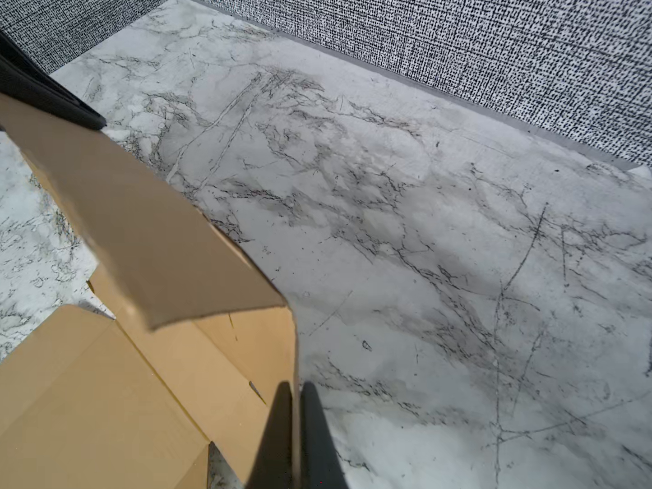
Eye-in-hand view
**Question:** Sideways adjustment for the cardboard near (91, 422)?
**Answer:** left: 160 millimeters

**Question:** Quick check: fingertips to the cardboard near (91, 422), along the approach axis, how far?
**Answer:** approx. 87 millimeters

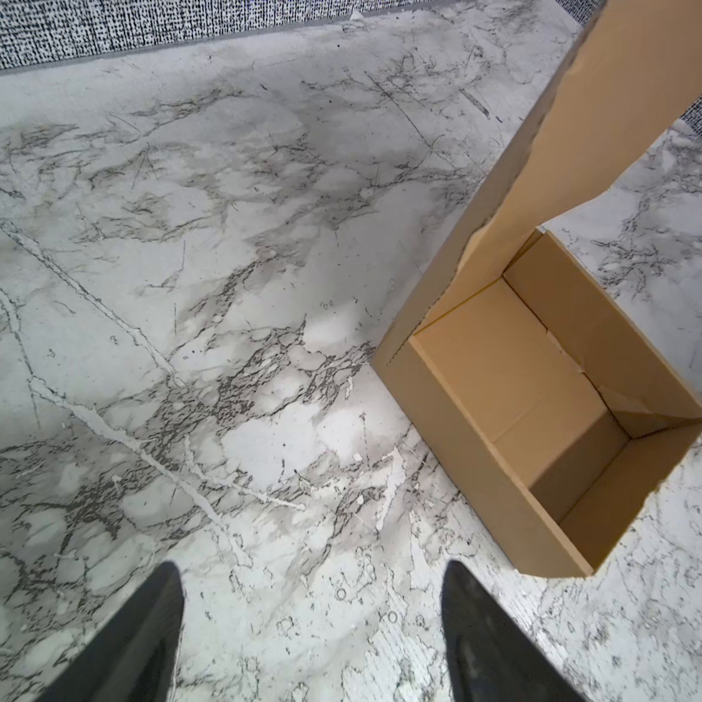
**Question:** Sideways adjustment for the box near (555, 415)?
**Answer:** right: 184 millimeters

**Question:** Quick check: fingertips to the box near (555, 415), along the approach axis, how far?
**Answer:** approx. 177 millimeters

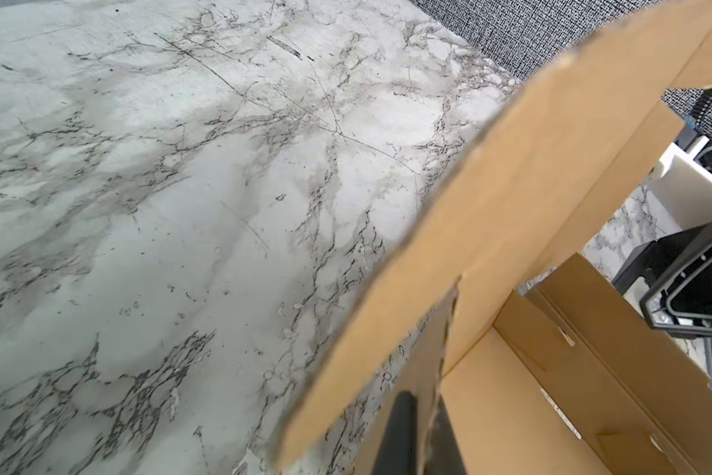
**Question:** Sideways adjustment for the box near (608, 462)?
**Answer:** right: 139 millimeters

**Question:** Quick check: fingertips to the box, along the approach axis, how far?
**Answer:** approx. 103 millimeters

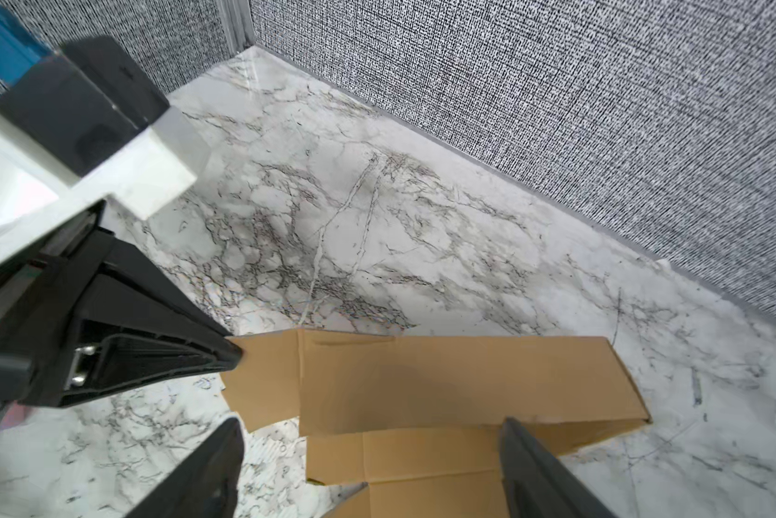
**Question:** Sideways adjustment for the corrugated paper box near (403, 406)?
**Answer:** right: 17 millimeters

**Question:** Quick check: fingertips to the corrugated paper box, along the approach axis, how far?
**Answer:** approx. 52 millimeters

